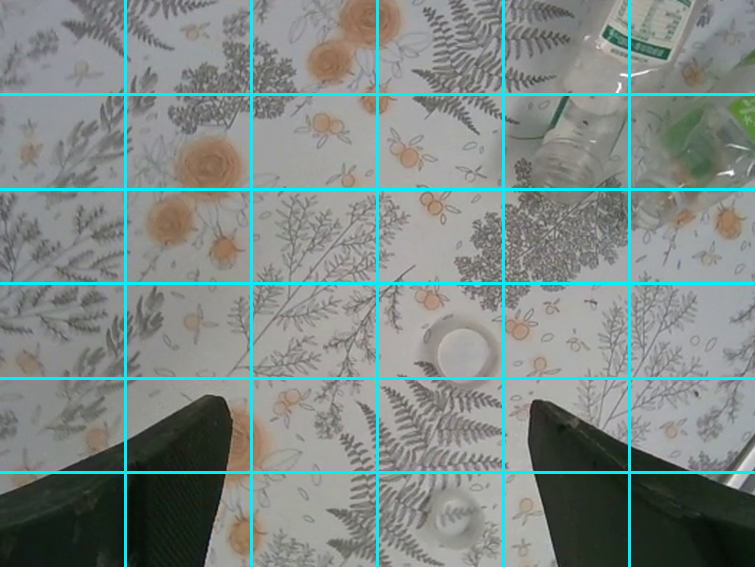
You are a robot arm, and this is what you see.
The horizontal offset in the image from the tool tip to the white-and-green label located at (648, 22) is 0.156 m to the right.
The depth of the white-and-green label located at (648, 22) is 0.323 m.
